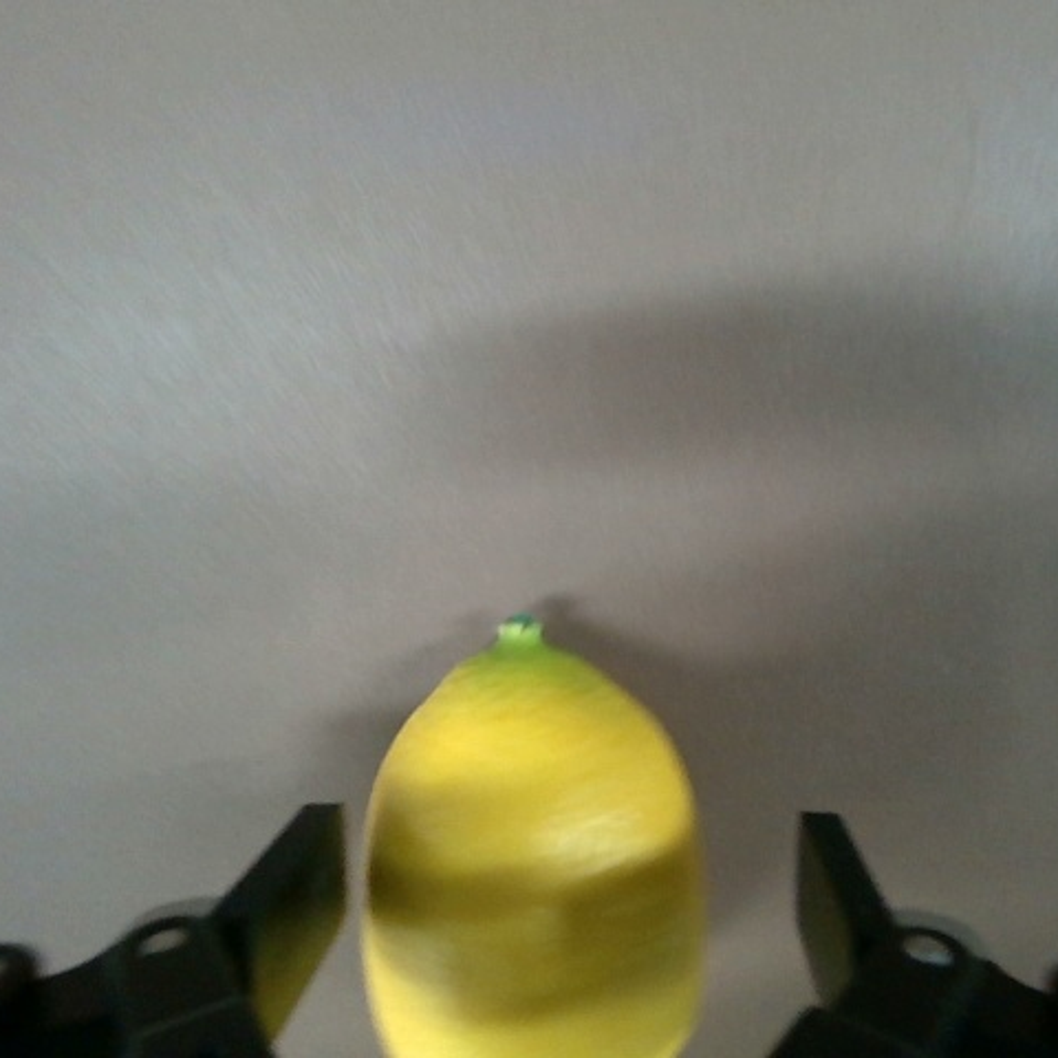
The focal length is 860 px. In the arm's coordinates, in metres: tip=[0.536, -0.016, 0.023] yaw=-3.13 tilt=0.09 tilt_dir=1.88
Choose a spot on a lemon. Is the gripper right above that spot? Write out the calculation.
Lemon: pixel (534, 915)
Where the gripper would land: (572, 861)
Error right in the image ≈ -0.005 m
Error up in the image ≈ 0.005 m, after correcting for the viewing angle (in raw pixels, the point is below the landing spot)
Image right, in the arm's axes = (cos(yaw), sin(yaw)) = (cos(-3.13), sin(-3.13)) = (-1.000, -0.012)
Image up, in the arm's axes = (-sin(yaw), cos(yaw)) = (0.012, -1.000)
Move = error right × image right + error up × image up = -0.005 × (-1.000, -0.012) + 0.005 × (0.012, -1.000) = (0.005, -0.005) m
New position = tip + move = (0.536, -0.016) + (0.005, -0.005) = (0.541, -0.021) m
Distance to move = √(0.005² + (-0.005)²) = 0.007 m
Lined up (within 0.02 m)? 0.007 < 0.02, so yes
